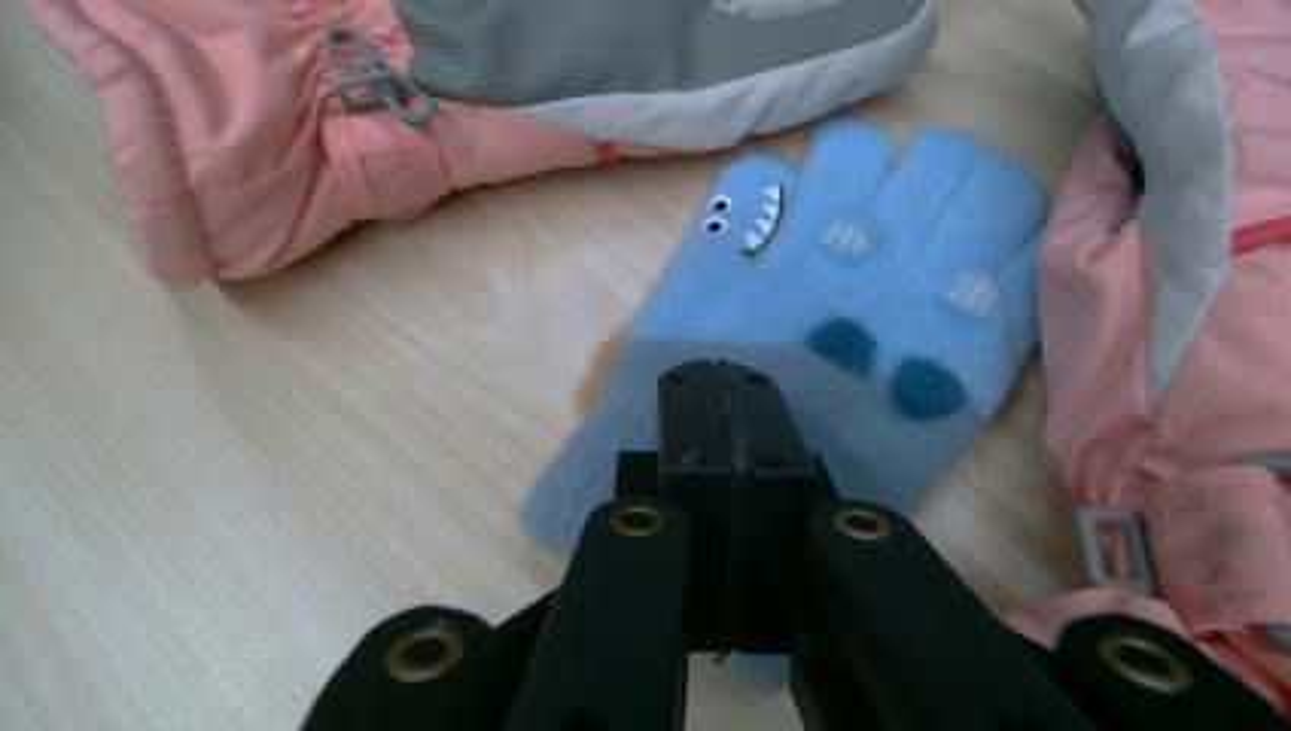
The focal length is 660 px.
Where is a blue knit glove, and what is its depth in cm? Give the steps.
Pixel: (851, 327)
Endpoints: (665, 283), (958, 457)
Size in the image = √((958 - 665)² + (457 - 283)²) = 341 px
Physical size ≈ 6.9 cm
Depth = focal length × physical size / size in the image = 660 × 6.9 / 341 = 13.4 cm
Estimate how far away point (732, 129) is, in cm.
15.7
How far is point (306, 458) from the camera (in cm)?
13.8
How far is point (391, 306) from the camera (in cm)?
15.3
